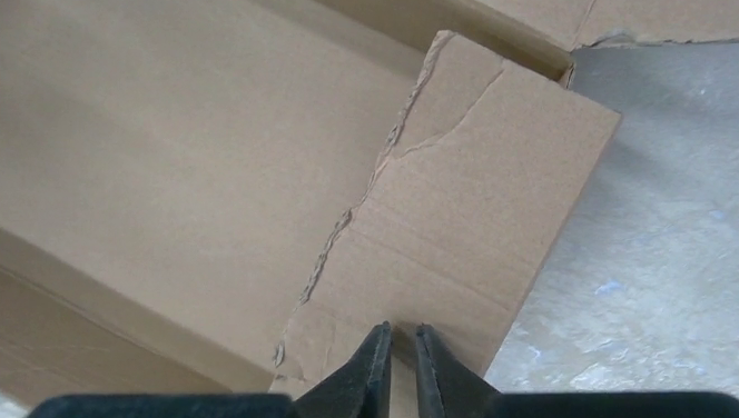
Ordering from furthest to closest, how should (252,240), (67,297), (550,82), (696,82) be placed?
(67,297) → (252,240) → (696,82) → (550,82)

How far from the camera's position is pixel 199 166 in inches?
8.84

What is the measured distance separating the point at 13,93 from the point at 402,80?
18.1 centimetres

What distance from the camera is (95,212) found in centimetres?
23.7

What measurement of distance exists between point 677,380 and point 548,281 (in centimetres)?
7.2

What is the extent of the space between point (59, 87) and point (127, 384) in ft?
0.45

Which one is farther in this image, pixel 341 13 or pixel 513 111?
pixel 341 13

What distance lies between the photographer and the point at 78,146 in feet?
0.77

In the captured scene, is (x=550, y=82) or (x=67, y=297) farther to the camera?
(x=67, y=297)

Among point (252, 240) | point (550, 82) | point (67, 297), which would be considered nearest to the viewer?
point (550, 82)

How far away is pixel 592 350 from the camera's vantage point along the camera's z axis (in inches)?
7.89

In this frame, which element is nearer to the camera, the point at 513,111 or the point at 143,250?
the point at 513,111

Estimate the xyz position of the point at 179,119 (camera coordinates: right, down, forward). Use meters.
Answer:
(-0.084, -0.040, 0.224)

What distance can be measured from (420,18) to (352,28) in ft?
0.15

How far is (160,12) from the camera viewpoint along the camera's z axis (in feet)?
0.72

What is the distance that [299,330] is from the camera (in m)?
0.14

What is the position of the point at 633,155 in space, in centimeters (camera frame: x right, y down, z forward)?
(10.8, -2.2, 19.0)

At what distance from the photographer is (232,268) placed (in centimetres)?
22.7

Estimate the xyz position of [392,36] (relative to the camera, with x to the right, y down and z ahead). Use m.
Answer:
(0.010, -0.071, 0.201)

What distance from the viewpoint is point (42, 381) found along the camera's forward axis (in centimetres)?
19.7

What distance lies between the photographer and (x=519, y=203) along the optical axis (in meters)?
0.13

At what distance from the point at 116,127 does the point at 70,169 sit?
3.1cm

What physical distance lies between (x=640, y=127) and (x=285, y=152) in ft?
0.49
